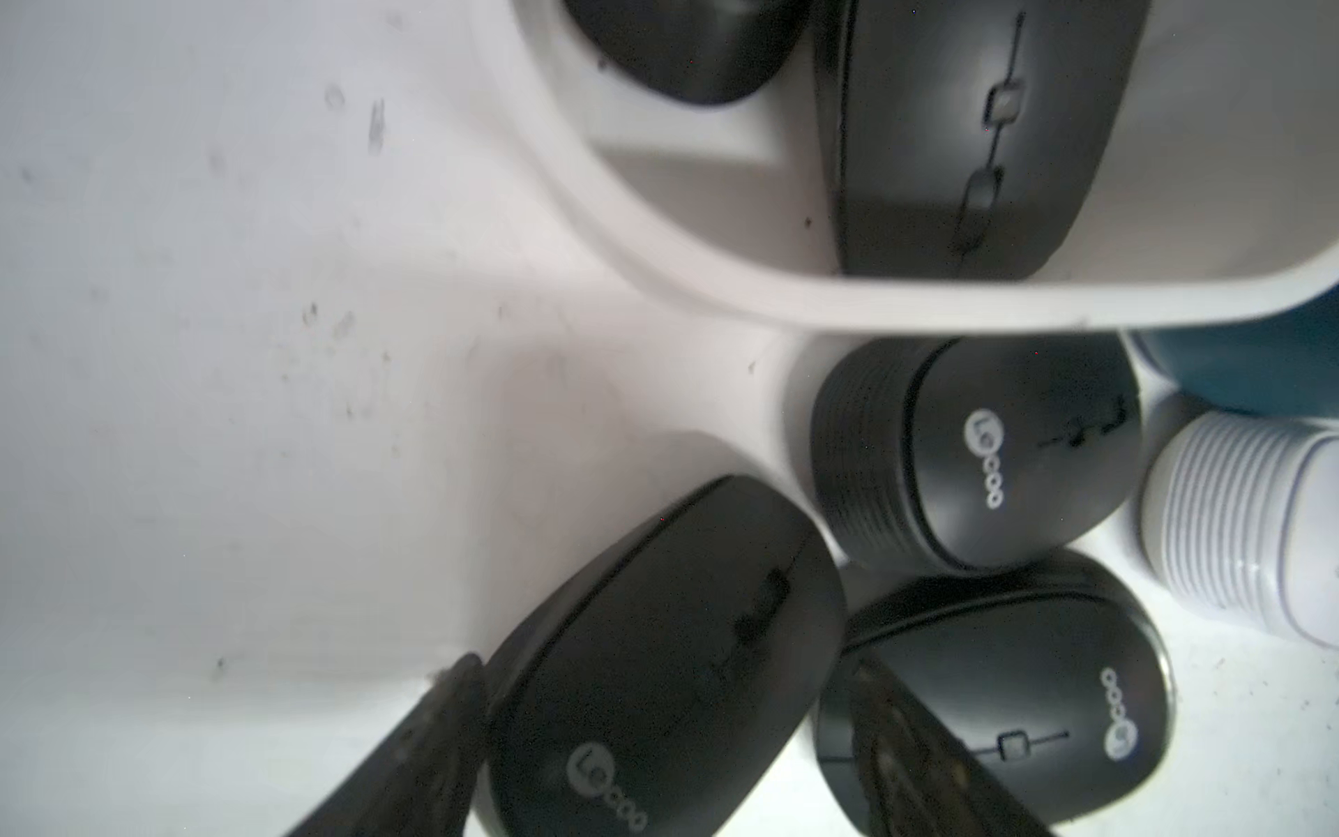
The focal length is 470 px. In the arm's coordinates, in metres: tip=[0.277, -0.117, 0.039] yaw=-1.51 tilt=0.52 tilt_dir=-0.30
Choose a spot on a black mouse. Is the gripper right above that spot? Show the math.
Black mouse: at (653, 689)
Going straight down, the gripper lands at: (666, 674)
Offset right in the image ≈ -0.003 m
Offset up in the image ≈ -0.001 m
Image right, in the arm's axes = (cos(yaw), sin(yaw)) = (cos(-1.51), sin(-1.51)) = (0.061, -0.998)
Image up, in the arm's axes = (-sin(yaw), cos(yaw)) = (0.998, 0.061)
Move = offset right × image right + offset up × image up = -0.003 × (0.061, -0.998) + (-0.001) × (0.998, 0.061) = (-0.001, 0.003) m
Goal = tip + move = (0.277, -0.117) + (-0.001, 0.003) = (0.276, -0.114) m
Length of the move = √((-0.001)² + 0.003²) = 0.003 m
Lined up (within 0.02 m)? 0.003 < 0.02, so yes
